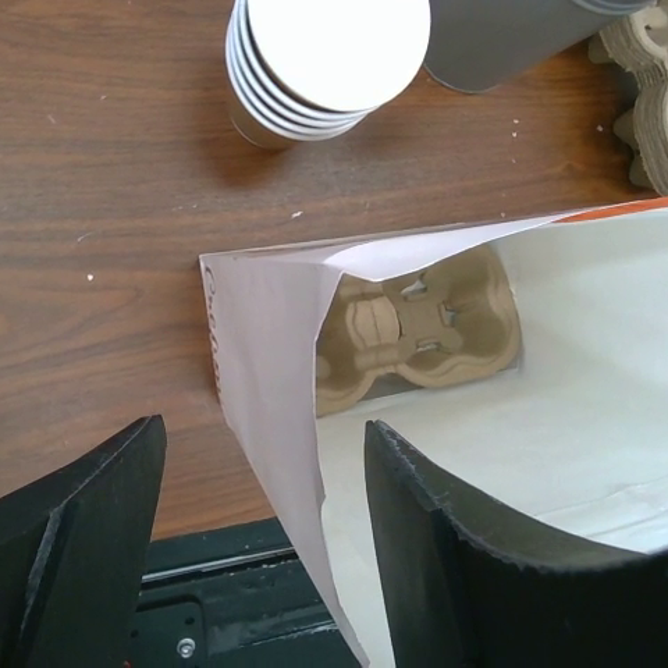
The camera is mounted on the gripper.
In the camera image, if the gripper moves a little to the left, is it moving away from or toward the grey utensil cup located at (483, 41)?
away from
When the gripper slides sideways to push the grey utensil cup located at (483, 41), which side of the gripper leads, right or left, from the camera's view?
right
